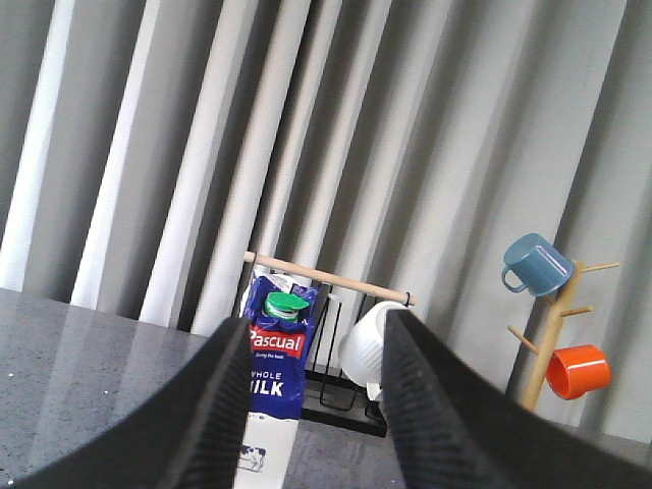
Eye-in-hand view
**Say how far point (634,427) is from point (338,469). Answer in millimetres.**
Roughly 648 millimetres.

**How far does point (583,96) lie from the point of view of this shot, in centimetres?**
About 84.4 centimetres from the camera.

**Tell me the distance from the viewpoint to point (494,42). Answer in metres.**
About 0.813 metres.

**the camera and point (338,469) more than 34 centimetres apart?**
yes

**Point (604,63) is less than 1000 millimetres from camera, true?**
yes

